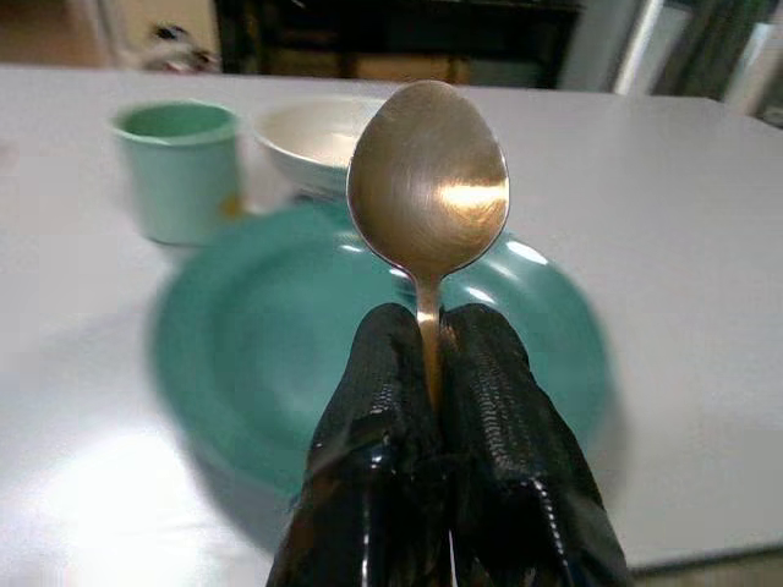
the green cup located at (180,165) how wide Something like 6.7 centimeters.
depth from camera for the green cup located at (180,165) It's roughly 30.3 centimeters from the lens.
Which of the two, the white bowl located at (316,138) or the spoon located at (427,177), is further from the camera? It would be the white bowl.
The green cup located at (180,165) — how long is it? It comes to about 10.5 centimeters.
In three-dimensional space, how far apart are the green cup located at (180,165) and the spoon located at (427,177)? roughly 23.1 centimeters
